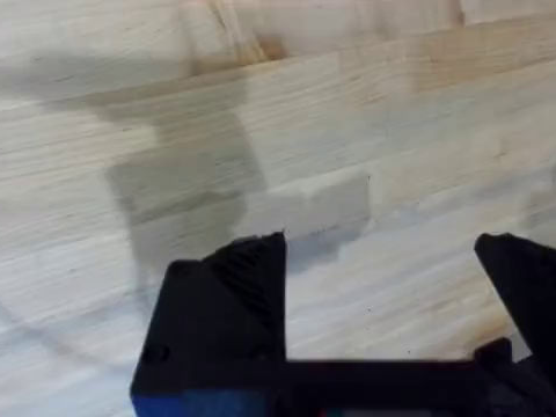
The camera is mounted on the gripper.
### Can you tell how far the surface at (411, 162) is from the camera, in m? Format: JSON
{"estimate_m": 0.367}

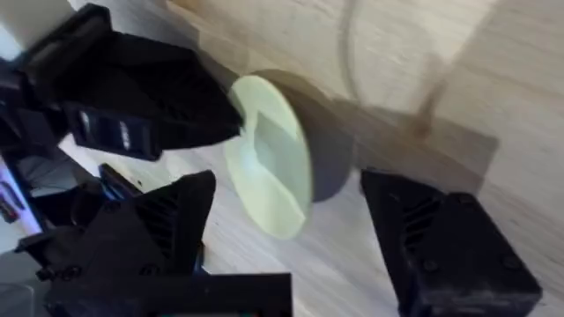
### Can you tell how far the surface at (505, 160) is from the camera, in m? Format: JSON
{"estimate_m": 0.161}

